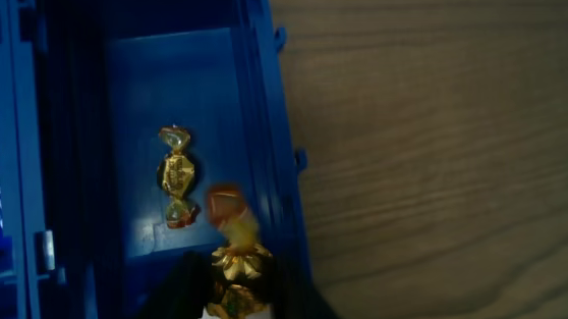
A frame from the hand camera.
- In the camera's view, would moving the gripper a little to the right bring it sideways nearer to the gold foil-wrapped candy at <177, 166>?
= no
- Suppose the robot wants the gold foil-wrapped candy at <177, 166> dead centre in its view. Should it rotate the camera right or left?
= left
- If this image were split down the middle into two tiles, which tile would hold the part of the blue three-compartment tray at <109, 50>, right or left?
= left
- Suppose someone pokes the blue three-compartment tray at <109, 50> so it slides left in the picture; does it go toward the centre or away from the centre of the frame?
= away from the centre
